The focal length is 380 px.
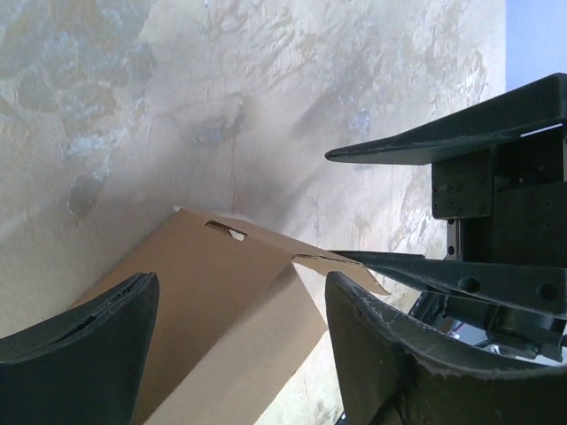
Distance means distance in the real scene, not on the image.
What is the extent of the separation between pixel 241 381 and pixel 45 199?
0.390 feet

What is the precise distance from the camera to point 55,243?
0.571 feet

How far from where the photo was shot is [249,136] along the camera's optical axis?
24.8 cm

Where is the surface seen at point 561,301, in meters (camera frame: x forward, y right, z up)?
(0.168, 0.118, -0.038)

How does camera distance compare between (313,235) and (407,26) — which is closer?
(313,235)

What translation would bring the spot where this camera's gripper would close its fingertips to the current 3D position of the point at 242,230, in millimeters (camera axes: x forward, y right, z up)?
(37, -3, 18)

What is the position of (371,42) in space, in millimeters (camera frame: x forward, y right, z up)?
(321, 73, 141)

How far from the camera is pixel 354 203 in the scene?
1.158ft

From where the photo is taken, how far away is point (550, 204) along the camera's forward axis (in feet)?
0.611

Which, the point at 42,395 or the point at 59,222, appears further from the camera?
the point at 59,222

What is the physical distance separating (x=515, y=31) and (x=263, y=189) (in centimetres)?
48.8

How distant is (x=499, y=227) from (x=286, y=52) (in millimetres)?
168

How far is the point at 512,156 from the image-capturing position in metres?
0.217

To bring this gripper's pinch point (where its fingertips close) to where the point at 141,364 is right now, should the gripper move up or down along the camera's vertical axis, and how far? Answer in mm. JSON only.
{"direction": "down", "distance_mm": 24}

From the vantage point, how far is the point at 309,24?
0.266 metres

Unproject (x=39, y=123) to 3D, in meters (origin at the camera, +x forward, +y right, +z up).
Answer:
(0.160, -0.107, 0.039)

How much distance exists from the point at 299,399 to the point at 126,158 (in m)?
0.279

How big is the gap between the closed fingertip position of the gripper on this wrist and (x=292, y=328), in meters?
0.033

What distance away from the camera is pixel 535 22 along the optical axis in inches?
20.52

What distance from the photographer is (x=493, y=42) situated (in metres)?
0.513

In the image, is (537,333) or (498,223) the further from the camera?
(537,333)

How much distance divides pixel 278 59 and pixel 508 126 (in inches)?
5.54

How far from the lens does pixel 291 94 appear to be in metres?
0.267

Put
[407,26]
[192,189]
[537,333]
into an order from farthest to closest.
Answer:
[537,333]
[407,26]
[192,189]

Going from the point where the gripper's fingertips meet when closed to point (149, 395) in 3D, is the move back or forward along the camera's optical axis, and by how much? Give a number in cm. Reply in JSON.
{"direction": "back", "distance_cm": 2.2}

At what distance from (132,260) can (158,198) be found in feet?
0.120

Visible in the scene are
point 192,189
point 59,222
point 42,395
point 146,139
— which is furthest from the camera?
point 192,189
